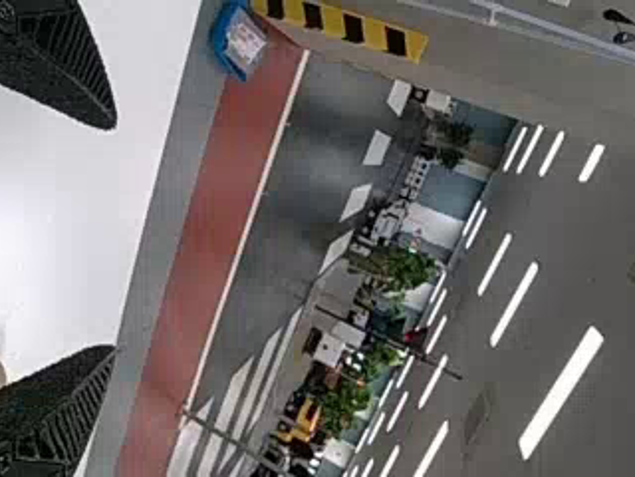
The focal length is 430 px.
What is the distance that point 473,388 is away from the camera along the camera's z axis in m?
6.114

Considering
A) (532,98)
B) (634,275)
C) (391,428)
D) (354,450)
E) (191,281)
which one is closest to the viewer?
(532,98)

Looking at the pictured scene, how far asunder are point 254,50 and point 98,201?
5.462ft

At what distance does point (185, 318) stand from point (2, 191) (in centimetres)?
264.5

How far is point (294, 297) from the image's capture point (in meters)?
5.740

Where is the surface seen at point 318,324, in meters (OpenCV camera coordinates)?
(0.000, 1.707, 8.542)

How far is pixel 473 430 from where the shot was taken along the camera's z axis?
5.314 m

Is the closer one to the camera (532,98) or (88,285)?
(88,285)

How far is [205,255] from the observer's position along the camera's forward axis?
2.652 metres

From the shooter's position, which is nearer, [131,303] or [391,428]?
[131,303]

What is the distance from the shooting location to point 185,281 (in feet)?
8.329

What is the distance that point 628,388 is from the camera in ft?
9.522

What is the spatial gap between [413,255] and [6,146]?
379.69 inches

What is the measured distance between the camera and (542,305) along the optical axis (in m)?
5.040

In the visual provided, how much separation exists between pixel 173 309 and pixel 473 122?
527.63 inches

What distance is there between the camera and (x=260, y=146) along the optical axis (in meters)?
2.770

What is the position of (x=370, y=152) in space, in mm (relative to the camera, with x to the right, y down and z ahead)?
(784, -1316, 6621)

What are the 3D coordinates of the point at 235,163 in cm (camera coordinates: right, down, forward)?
(-49.3, -44.2, 252.6)

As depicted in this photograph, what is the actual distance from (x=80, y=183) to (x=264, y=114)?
242.3 centimetres

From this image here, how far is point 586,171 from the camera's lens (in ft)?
18.145

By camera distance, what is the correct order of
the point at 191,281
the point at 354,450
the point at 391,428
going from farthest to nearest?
the point at 354,450, the point at 391,428, the point at 191,281

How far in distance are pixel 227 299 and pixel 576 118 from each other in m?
2.547

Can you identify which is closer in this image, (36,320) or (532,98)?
(36,320)
